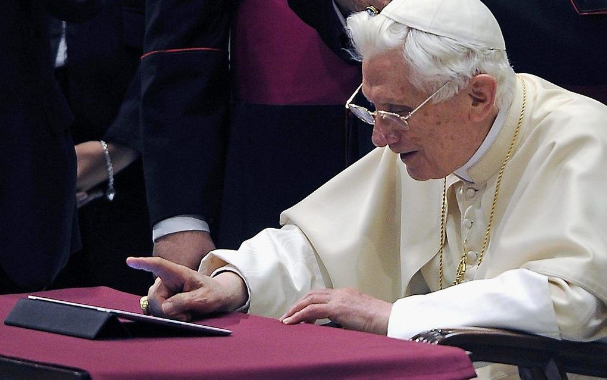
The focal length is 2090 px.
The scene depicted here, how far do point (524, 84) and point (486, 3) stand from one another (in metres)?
1.20

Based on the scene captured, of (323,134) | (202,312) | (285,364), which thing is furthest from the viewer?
(323,134)

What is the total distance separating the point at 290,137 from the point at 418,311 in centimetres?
293

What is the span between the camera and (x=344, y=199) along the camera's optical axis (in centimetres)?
668

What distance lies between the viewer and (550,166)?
5.61 m

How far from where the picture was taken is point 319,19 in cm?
726

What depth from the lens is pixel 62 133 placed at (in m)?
6.95

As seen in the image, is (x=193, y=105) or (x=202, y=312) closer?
(x=202, y=312)

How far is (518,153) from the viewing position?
5879 millimetres

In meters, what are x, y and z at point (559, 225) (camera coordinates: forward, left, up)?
(5.32, -0.65, -0.09)

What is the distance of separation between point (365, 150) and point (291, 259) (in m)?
1.40

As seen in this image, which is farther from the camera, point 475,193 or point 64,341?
point 475,193

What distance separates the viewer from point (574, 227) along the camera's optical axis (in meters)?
5.25

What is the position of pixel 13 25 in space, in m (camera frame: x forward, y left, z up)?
(6.59, 0.91, 0.52)

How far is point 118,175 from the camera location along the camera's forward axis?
892cm

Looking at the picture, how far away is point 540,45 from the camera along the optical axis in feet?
23.0

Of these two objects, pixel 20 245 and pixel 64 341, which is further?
pixel 20 245

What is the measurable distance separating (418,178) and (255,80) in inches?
88.9

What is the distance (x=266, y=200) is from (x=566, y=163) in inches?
101

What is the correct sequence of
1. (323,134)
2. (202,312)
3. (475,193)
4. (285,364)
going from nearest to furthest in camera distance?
(285,364) < (202,312) < (475,193) < (323,134)

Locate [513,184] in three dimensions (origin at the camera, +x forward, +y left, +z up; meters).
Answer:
(5.95, -0.60, 0.02)

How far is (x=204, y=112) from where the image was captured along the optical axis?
26.3 ft

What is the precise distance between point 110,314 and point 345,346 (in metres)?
0.45
